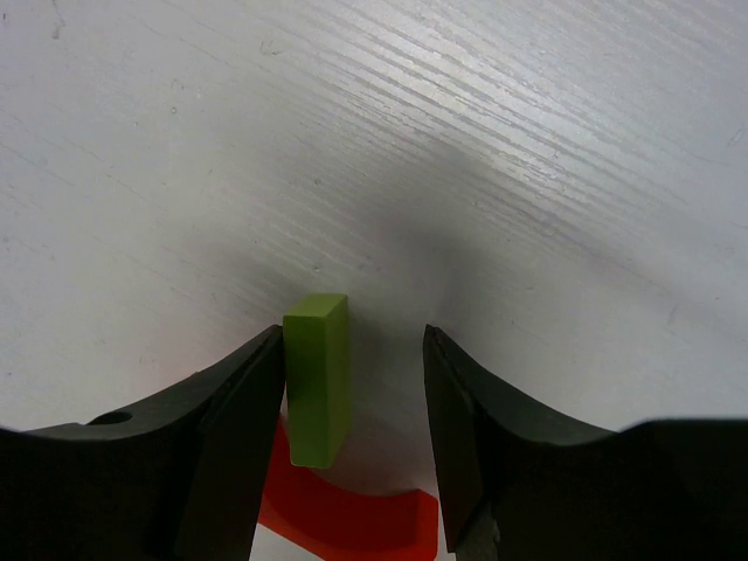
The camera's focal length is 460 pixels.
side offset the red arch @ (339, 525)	0.2 inches left
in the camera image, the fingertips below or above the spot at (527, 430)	above
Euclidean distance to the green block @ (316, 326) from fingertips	0.9 inches
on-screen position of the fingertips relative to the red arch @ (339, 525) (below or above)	above
